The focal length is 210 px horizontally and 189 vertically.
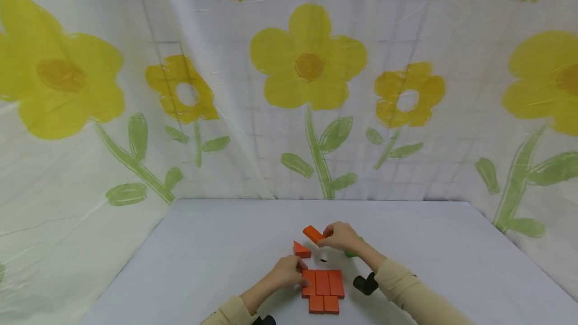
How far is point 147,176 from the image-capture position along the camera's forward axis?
1.993ft

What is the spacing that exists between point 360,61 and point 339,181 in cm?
38.4

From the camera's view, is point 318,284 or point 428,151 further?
point 428,151

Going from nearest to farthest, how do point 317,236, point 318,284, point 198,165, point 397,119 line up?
1. point 318,284
2. point 317,236
3. point 397,119
4. point 198,165

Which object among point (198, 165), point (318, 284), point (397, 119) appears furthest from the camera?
point (198, 165)

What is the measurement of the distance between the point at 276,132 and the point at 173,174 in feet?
1.19

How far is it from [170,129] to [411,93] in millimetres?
639

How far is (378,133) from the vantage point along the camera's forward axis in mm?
607

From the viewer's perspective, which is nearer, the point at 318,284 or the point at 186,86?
the point at 318,284

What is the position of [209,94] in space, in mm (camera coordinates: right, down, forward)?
(-212, -193, 545)

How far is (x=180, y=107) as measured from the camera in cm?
55.6

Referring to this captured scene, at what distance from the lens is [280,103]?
559mm

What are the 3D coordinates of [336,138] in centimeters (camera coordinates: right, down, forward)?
(12.5, -7.6, 60.2)

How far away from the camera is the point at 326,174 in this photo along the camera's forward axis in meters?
0.68

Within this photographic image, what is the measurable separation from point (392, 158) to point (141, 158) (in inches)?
28.16

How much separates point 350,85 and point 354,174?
0.987 ft

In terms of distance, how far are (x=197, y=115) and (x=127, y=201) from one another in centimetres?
29.5

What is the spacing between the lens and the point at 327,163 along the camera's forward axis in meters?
0.66

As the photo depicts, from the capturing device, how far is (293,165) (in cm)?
66.6

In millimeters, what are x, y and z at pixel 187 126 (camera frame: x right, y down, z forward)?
(-285, -112, 584)

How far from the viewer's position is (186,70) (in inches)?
20.22

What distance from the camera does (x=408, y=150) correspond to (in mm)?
622

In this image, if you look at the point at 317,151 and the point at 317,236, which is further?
the point at 317,151
